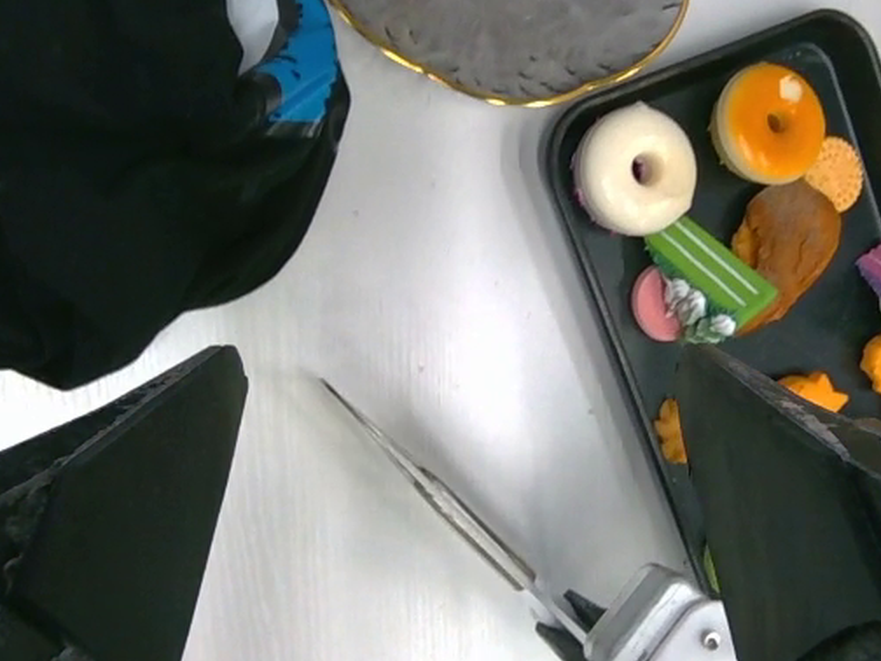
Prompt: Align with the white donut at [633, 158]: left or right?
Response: right

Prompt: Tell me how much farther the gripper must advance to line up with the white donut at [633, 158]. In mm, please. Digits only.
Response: 215

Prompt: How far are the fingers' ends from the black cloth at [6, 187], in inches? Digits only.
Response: 8

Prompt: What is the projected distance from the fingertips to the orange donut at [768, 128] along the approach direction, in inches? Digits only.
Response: 10

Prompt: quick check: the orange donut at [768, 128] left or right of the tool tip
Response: right

